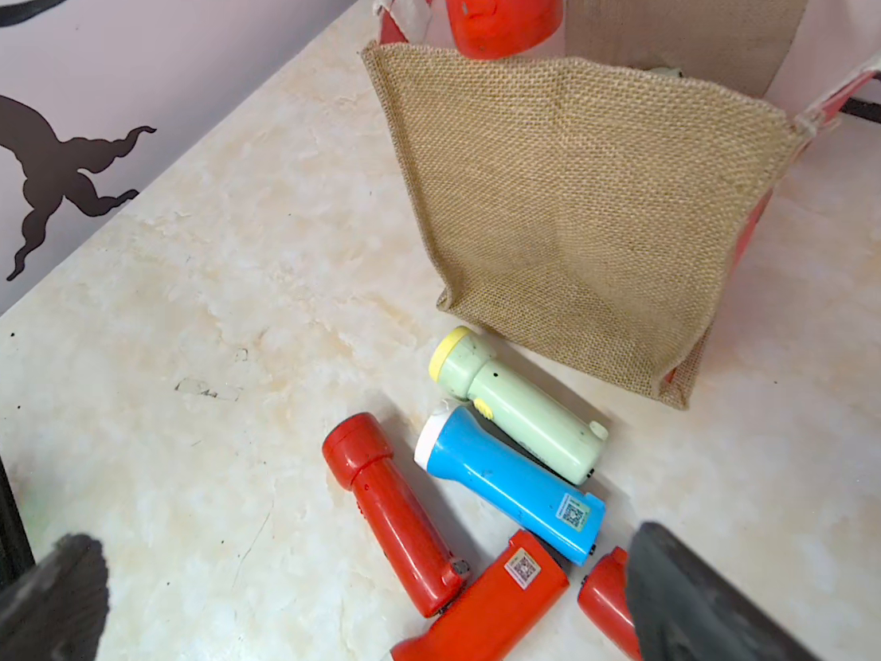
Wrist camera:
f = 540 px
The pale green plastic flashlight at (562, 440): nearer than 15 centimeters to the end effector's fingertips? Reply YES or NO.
NO

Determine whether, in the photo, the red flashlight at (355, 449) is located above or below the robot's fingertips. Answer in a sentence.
In the photo, the red flashlight at (355, 449) is above the robot's fingertips.

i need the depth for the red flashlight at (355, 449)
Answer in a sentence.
The red flashlight at (355, 449) appears at a camera distance of 36.9 centimeters.

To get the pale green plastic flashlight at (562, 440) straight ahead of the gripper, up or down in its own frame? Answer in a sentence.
To aim directly at the pale green plastic flashlight at (562, 440), the end effector must shift, in its own frame, down.

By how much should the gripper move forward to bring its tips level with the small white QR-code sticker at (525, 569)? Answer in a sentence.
Counting only the direction the gripper points, the small white QR-code sticker at (525, 569) is ahead of the jaw tips by 14.2 centimeters.

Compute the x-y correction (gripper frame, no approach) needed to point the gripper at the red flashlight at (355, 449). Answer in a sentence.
The sideways and vertical offset from the gripper's axis to the red flashlight at (355, 449) is 0.9 centimeters to the left and 18.7 centimeters down.

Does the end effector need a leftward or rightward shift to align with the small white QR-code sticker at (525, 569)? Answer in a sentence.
To grasp the small white QR-code sticker at (525, 569), the jaws have to slide right.

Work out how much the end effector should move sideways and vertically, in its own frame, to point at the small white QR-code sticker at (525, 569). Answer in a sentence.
Aligning the claw with the small white QR-code sticker at (525, 569) in gripper coordinates takes 9.2 centimeters to the right and 20.4 centimeters down.

